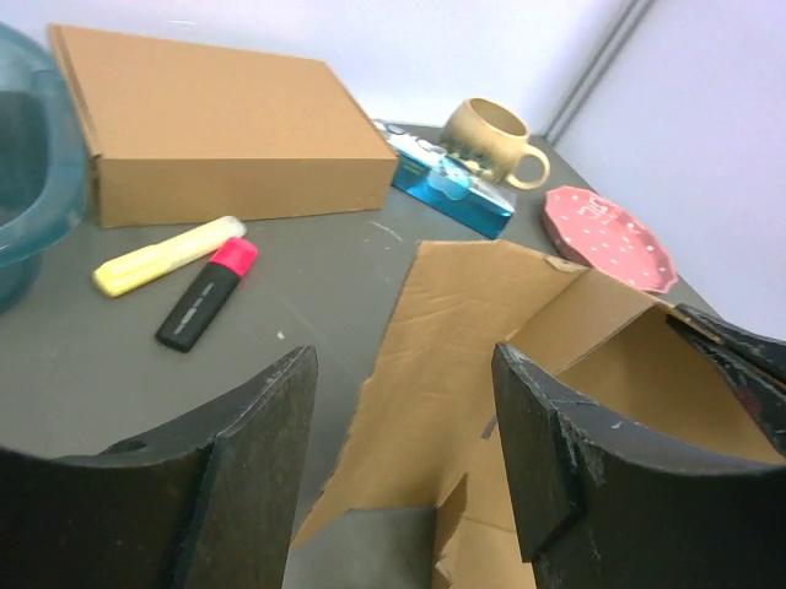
Question: how far left-right is the paper box seen at column 421, row 447 relative to the hand
Answer in a sentence.
Answer: Taken left-right from the claw, the paper box seen at column 421, row 447 is located 11 millimetres right.

Question: How far sideways must you move the gripper to be aligned with the pink-capped marker seen at column 205, row 295? Answer in a sentence.
Answer: The lateral shift required before the jaws line up with the pink-capped marker seen at column 205, row 295 is 138 millimetres left.

Question: Is the glazed beige mug leftward or rightward of the gripper? Answer in a sentence.
Answer: The glazed beige mug lies to the gripper's right.

